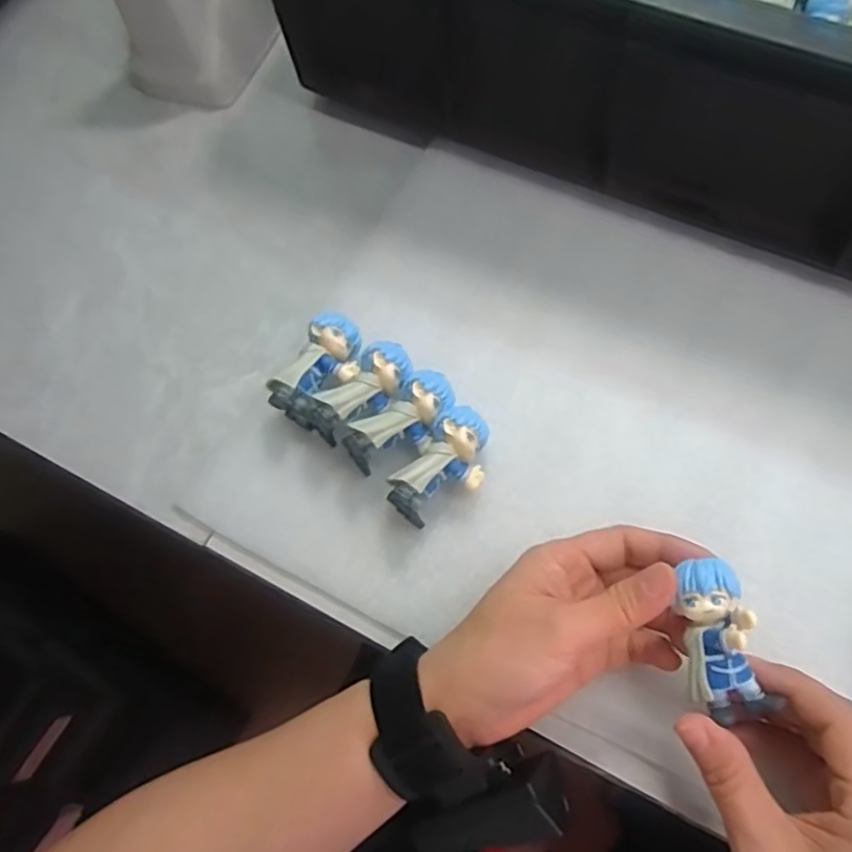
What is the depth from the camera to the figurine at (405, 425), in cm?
34.3
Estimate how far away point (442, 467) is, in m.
0.319
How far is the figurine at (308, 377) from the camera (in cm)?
35.7
